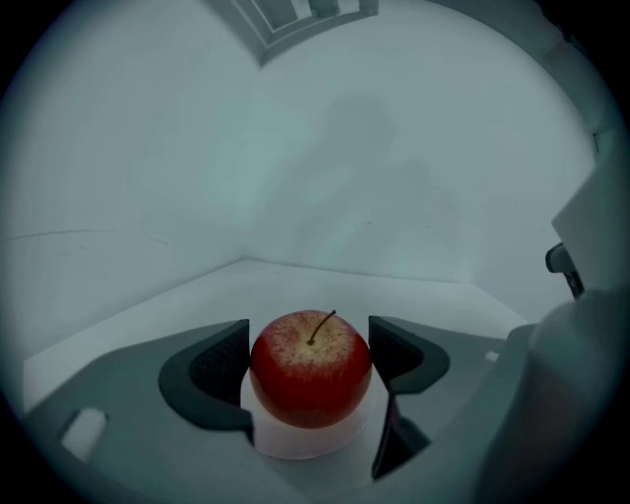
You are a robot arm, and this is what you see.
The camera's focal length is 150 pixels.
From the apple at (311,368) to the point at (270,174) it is 49.9 centimeters.
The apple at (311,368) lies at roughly 6.1 centimeters from the camera.
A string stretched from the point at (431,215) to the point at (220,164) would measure 63.8 centimeters.
